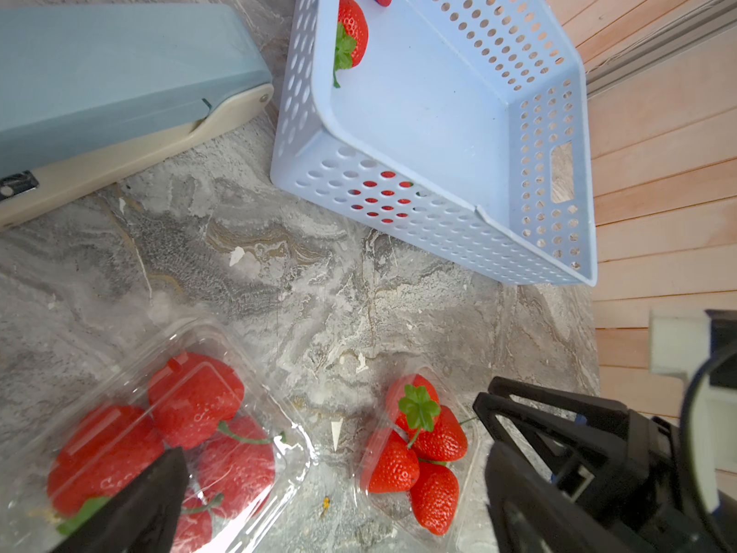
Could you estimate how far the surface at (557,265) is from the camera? 10.9 inches
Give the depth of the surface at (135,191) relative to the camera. 5.9 inches
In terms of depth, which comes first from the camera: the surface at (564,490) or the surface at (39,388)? The surface at (39,388)
